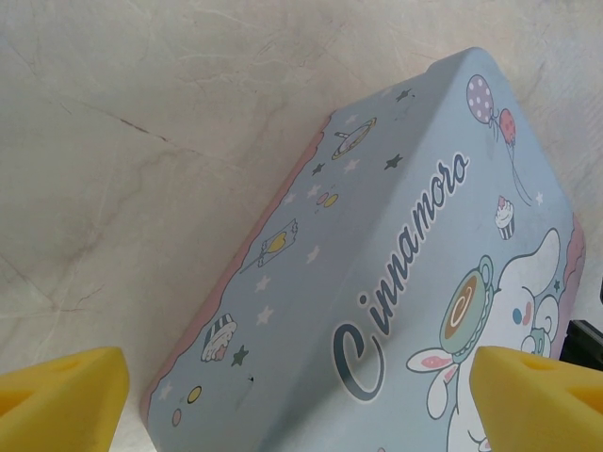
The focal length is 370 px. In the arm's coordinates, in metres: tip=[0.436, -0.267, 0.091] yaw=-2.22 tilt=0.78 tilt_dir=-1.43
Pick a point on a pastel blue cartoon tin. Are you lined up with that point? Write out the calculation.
Pastel blue cartoon tin: pixel (377, 282)
Where the gripper would land if lowered vertically: (299, 367)
Error right in the image ≈ 0.017 m
Error up in the image ≈ 0.020 m
Image right, in the arm's axes = (cos(yaw), sin(yaw)) = (cos(-2.22), sin(-2.22)) = (-0.605, -0.797)
Image up, in the arm's axes = (-sin(yaw), cos(yaw)) = (0.797, -0.605)
Move = error right × image right + error up × image up = 0.017 × (-0.605, -0.797) + 0.020 × (0.797, -0.605) = (0.006, -0.026) m
Goal = tip + move = (0.436, -0.267) + (0.006, -0.026) = (0.442, -0.293) m
Length of the move = √(0.006² + (-0.026)²) = 0.027 m
Lined up (within 0.02 m)? 0.027 ≥ 0.02, so no
